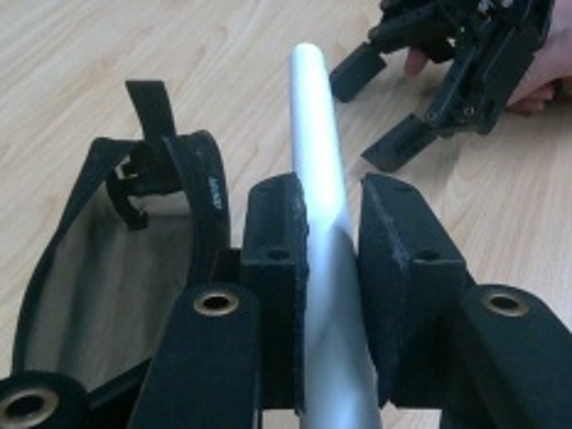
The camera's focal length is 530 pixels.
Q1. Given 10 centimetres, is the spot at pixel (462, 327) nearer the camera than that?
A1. Yes

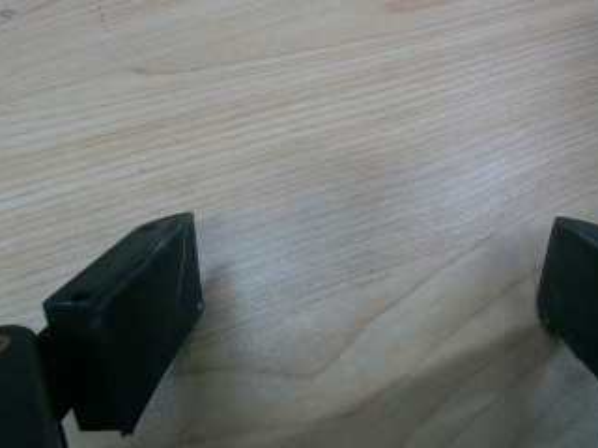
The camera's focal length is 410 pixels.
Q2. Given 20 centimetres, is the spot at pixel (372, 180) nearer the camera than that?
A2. Yes

